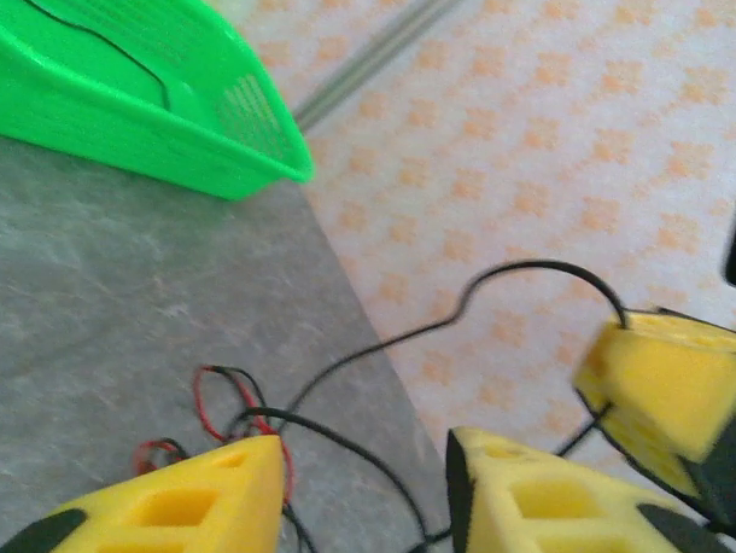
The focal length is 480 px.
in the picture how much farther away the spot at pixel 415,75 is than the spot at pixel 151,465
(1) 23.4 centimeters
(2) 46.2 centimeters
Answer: 2
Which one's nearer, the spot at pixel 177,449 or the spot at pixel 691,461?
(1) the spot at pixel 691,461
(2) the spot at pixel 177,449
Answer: 1
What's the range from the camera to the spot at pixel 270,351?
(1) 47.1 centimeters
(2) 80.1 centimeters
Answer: 1
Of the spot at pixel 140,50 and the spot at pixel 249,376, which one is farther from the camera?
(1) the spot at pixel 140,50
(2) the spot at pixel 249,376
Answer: 1
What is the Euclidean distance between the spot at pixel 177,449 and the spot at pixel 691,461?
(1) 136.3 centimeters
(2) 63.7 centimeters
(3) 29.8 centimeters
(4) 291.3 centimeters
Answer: 3
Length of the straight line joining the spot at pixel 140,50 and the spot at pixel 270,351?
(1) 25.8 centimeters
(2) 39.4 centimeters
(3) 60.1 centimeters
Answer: 2
